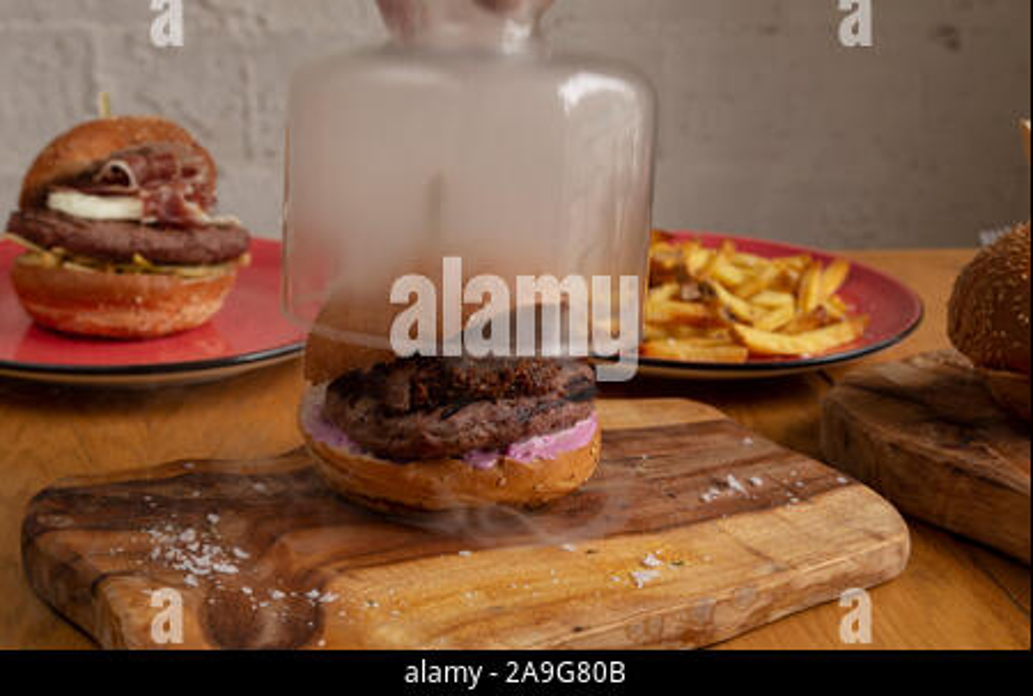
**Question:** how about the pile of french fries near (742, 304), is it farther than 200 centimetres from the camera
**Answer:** No

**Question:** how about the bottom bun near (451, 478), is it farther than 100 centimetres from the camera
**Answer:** No

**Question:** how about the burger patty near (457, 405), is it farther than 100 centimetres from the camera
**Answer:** No

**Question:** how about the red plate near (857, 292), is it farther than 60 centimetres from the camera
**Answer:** Yes

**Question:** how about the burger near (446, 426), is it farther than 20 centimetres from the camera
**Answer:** Yes

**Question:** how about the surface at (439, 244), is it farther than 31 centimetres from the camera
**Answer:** Yes

